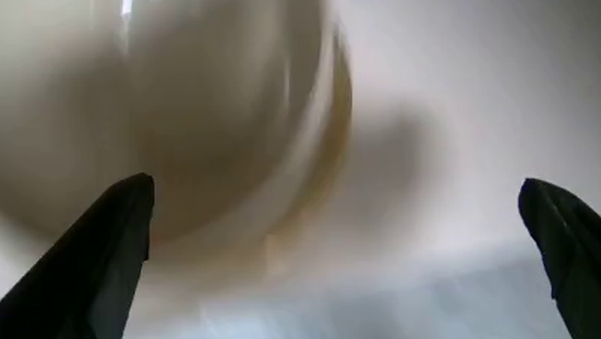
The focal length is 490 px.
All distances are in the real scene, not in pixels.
Determine the distance from pixel <369, 143> to pixel <447, 56>. Reply in plain English. Roughly 1.8 inches in a straight line.
Is it pixel <417, 321> or pixel <486, 20> that's closer to the camera? Reply in plain English. The nearer one is pixel <486, 20>.
Estimate the camera's range to pixel <373, 135>. Reply in plain English. Somewhere near 8.1 inches.
what is distance of pixel <496, 59> to the camera
Reply in plain English. Pixel <496, 59> sits about 7.6 inches away.
Determine whether pixel <243, 128> is located at a distance greater than 3.4 inches from the camera. (yes/no) Yes
Please tell me the depth of pixel <369, 143> as seen from the camera. Reply in plain English. It's 8.1 inches away.
